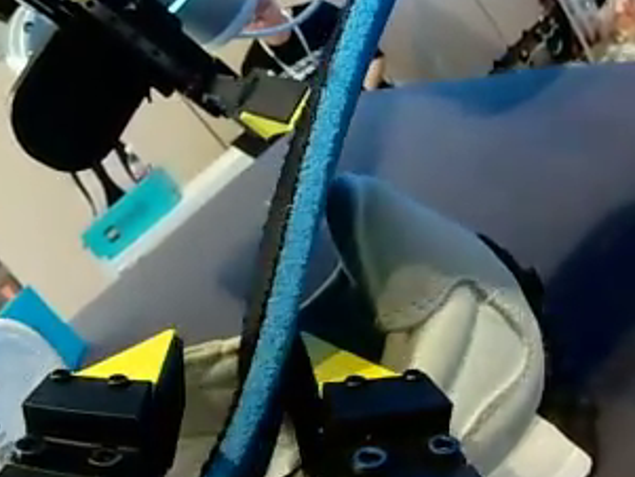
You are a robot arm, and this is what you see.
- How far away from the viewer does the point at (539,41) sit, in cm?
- 218 cm
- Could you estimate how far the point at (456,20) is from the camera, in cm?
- 216 cm
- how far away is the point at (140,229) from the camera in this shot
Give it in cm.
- 161 cm
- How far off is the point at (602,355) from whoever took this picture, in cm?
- 15 cm
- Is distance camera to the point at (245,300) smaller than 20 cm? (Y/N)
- N
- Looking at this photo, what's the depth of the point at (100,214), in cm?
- 161 cm
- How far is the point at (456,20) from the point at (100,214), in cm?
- 205 cm
